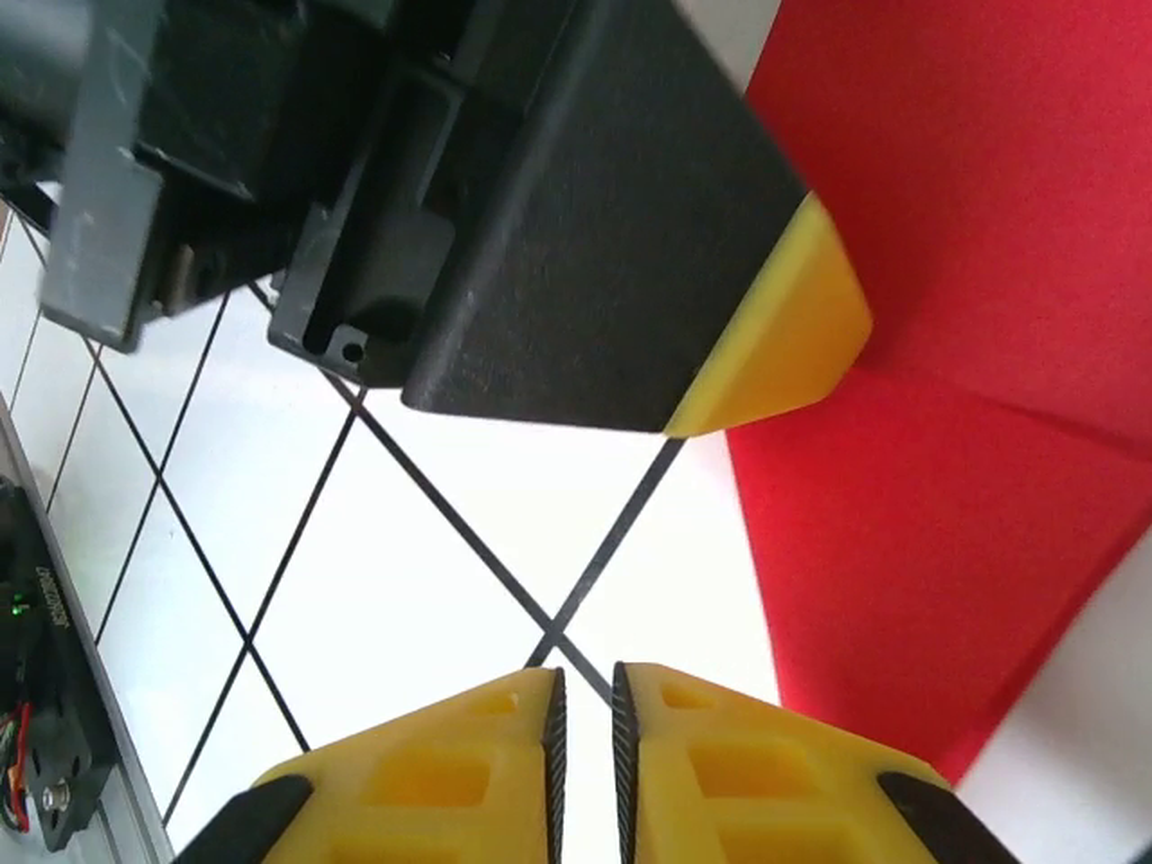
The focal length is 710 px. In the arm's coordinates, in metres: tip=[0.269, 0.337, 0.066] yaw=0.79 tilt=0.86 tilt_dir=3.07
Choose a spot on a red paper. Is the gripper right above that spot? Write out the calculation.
Red paper: pixel (933, 530)
Where the gripper would land: (763, 649)
Gap right in the image ≈ 0.033 m
Gap up in the image ≈ 0.022 m
Image right, in the arm's axes = (cos(yaw), sin(yaw)) = (cos(0.79), sin(0.79)) = (0.704, 0.710)
Image up, in the arm's axes = (-sin(yaw), cos(yaw)) = (-0.710, 0.704)
Move = gap right × image right + gap up × image up = 0.033 × (0.704, 0.710) + 0.022 × (-0.710, 0.704) = (0.008, 0.039) m
New position = tip + move = (0.269, 0.337) + (0.008, 0.039) = (0.277, 0.376) m
Distance to move = √(0.008² + 0.039²) = 0.040 m
Lined up (within 0.02 m)? 0.040 ≥ 0.02, so no
